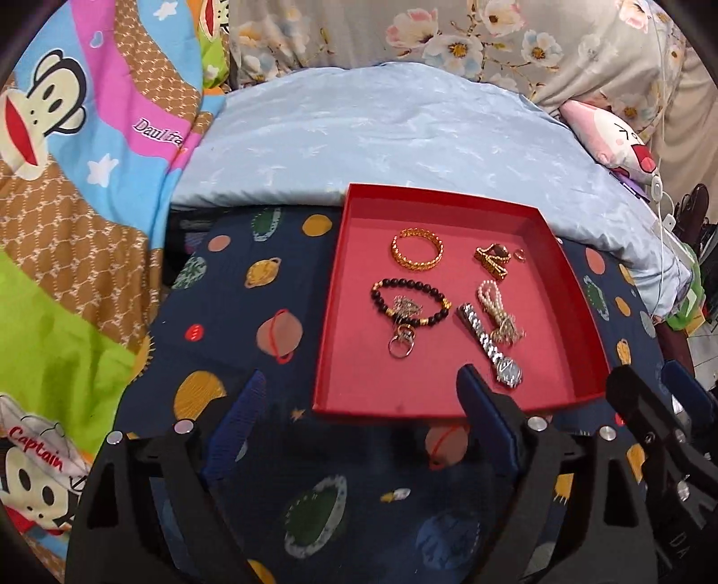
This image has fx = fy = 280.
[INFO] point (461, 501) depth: 0.15 meters
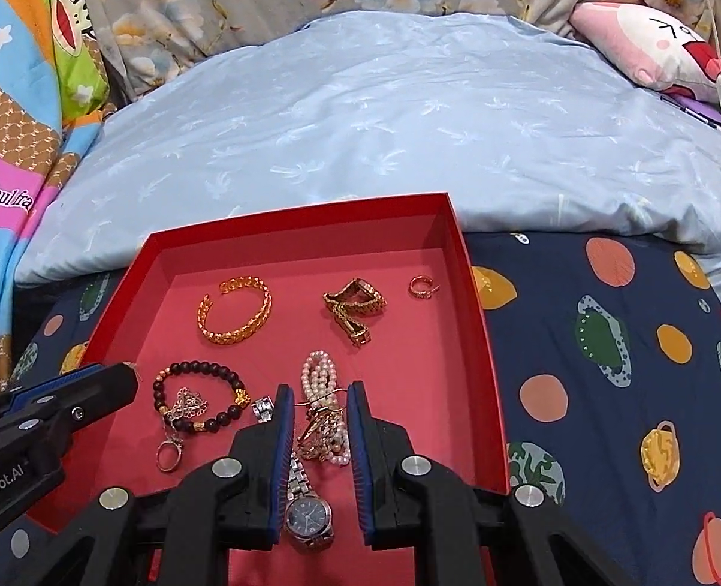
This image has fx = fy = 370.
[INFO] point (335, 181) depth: 0.30 meters
